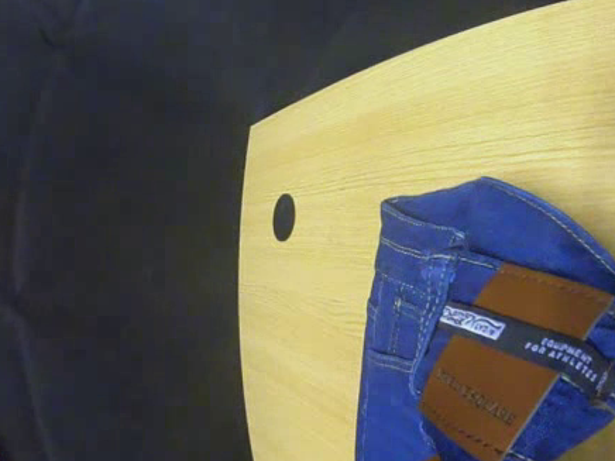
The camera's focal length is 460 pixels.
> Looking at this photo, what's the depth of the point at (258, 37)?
21 in
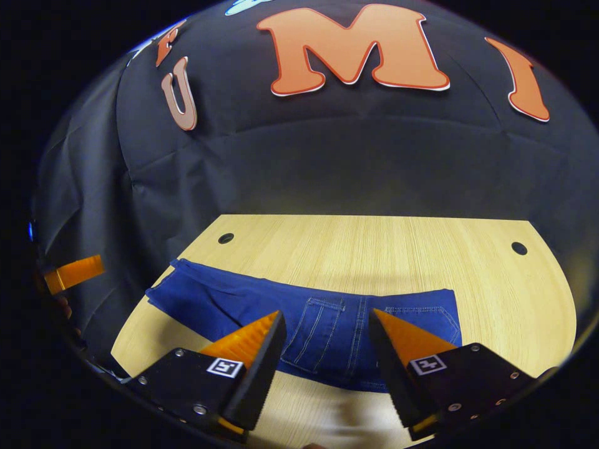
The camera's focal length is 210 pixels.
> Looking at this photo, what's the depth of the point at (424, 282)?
13 in
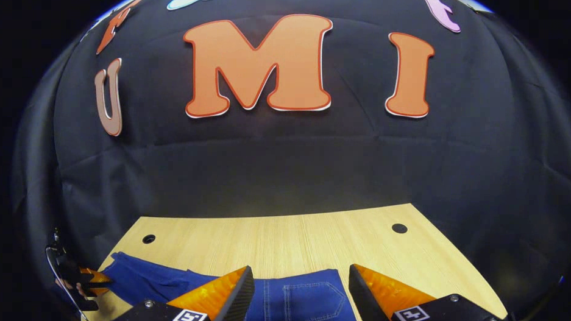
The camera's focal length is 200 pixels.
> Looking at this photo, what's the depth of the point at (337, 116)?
18 in
